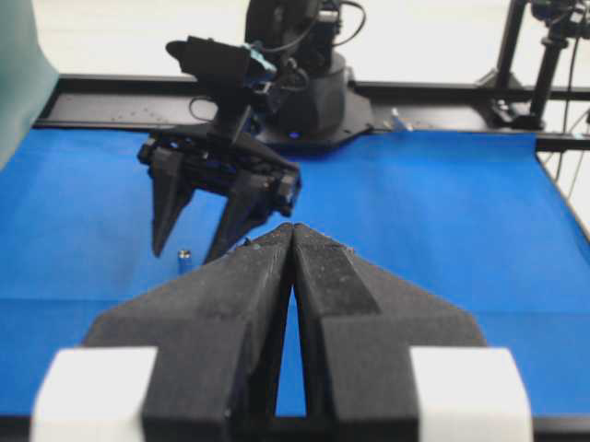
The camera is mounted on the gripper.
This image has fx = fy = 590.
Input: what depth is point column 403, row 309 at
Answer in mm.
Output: 64 mm
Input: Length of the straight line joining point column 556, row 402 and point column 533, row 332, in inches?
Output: 2.8 in
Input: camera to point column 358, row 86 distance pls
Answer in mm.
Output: 868 mm
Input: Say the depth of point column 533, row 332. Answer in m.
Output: 0.501 m
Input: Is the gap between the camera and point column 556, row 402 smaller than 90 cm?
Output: yes
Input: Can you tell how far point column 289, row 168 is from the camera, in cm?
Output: 47.0 cm
